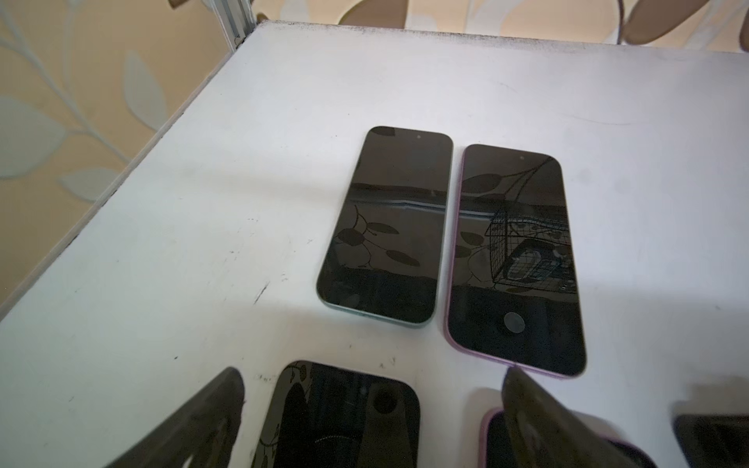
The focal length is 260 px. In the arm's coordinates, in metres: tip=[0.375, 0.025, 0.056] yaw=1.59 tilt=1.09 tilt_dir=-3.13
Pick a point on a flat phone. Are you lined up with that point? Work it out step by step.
Flat phone: at (336, 417)
Spot straight below the gripper: (373, 392)
Offset right in the picture ~ -0.017 m
Offset up in the picture ~ -0.009 m
Picture right, in the arm's axes = (cos(yaw), sin(yaw)) = (cos(1.59), sin(1.59)) = (-0.019, 1.000)
Picture up, in the arm's axes = (-sin(yaw), cos(yaw)) = (-1.000, -0.019)
Move = offset right * picture right + offset up * picture up = -0.017 * (-0.019, 1.000) + (-0.009) * (-1.000, -0.019) = (0.009, -0.017) m
New position = tip + move = (0.375, 0.025) + (0.009, -0.017) = (0.384, 0.008) m
Distance to move = sqrt(0.009**2 + (-0.017)**2) = 0.019 m
Lined up (within 0.02 m)? 0.019 < 0.02, so yes
